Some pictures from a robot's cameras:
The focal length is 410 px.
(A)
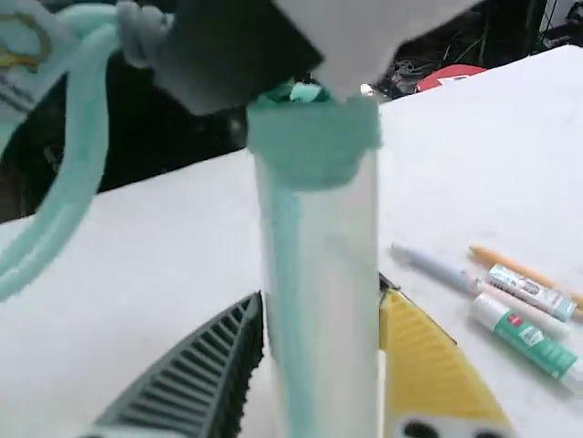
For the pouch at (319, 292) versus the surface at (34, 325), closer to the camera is the pouch at (319, 292).
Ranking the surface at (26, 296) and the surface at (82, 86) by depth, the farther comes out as the surface at (26, 296).
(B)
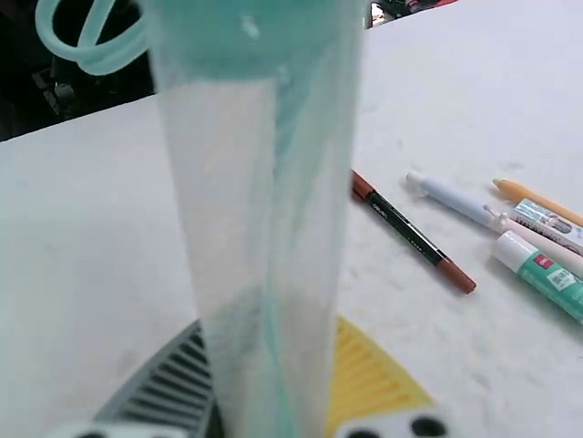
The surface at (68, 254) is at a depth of 30.9 cm.
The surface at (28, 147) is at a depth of 39.1 cm.
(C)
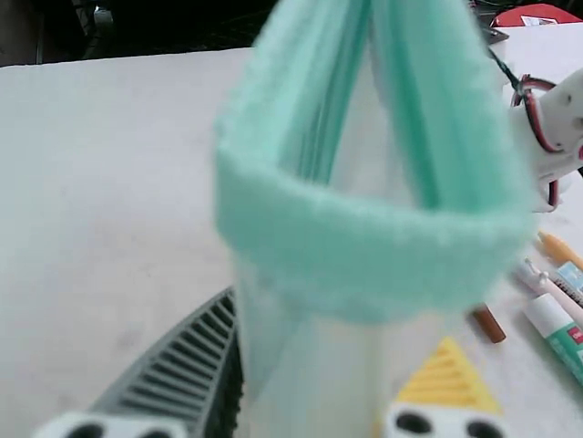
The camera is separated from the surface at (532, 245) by 29.6 cm.
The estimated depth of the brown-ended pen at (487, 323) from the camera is 25.3 cm.
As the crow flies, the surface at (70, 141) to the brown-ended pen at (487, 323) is 33.8 cm.
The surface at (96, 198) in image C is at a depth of 30.5 cm.
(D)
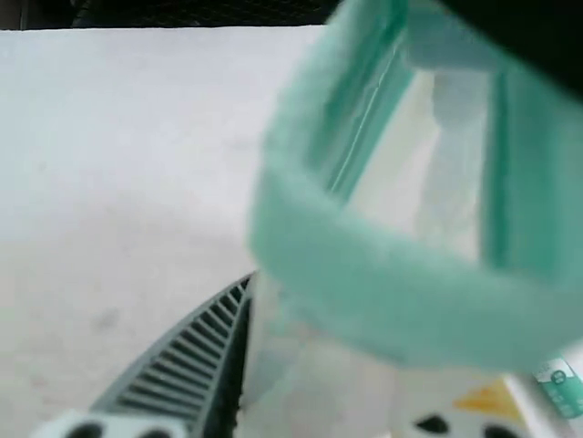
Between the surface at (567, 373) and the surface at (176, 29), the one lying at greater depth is the surface at (176, 29).
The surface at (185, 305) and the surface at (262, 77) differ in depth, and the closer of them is the surface at (185, 305).
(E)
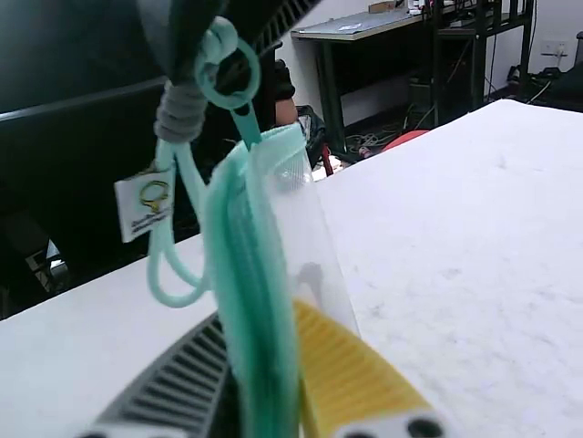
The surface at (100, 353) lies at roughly 36.7 cm from the camera.
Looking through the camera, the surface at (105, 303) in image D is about 24.1 cm away.
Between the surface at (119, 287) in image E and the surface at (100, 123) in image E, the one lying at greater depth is the surface at (100, 123) in image E.
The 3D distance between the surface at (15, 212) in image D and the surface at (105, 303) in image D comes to 9.4 cm.
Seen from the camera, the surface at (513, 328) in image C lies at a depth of 25.8 cm.
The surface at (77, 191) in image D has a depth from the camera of 28.4 cm.
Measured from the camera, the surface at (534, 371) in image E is 28.0 cm away.
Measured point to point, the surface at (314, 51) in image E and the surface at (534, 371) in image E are 246.2 cm apart.
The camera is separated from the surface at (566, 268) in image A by 32.5 cm.
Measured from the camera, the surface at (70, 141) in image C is 33.8 cm away.
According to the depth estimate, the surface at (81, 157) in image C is 32.8 cm from the camera.
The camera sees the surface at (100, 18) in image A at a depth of 11.5 cm.
